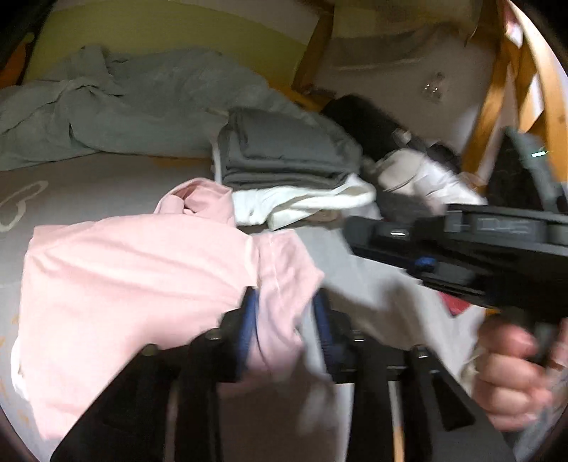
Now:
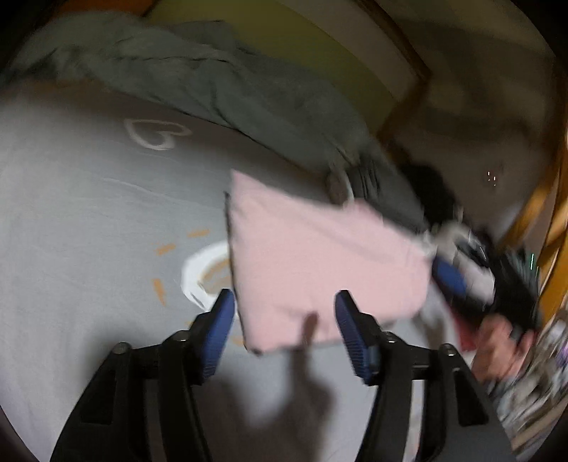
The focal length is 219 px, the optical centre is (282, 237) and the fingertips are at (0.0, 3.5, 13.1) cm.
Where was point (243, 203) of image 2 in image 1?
[24, 270]
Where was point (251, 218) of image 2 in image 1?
[27, 288]
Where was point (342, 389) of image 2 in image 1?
out of view
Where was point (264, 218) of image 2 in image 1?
[39, 281]
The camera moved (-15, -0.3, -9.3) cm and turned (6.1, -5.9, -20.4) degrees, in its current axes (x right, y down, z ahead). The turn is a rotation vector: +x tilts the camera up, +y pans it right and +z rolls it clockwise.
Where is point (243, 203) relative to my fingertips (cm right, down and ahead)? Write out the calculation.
Match in image 1: (24, 270)
Lens distortion: too large to triangulate
Depth ≈ 18.3 cm
Right of the camera ≈ -3.3 cm
Down from the camera ≈ -3.0 cm
Offset = (right, down, depth) − fingertips = (-3.3, -3.0, 18.3) − (0.0, 3.5, 13.1) = (-3.3, -6.5, 5.2) cm
Between the fingers? no
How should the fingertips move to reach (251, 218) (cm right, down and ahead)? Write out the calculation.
Match in image 1: (27, 288)
Lens distortion: too large to triangulate
Depth ≈ 17.6 cm
Right of the camera = (x − centre x) × depth / focal length = (251 − 282) × 17.6 / 219 = -2.5 cm
Down from the camera = (y − centre y) × depth / focal length = (218 − 237) × 17.6 / 219 = -1.5 cm
Offset = (right, down, depth) − fingertips = (-2.5, -1.5, 17.6) − (0.0, 3.5, 13.1) = (-2.5, -5.0, 4.5) cm
Between the fingers? no
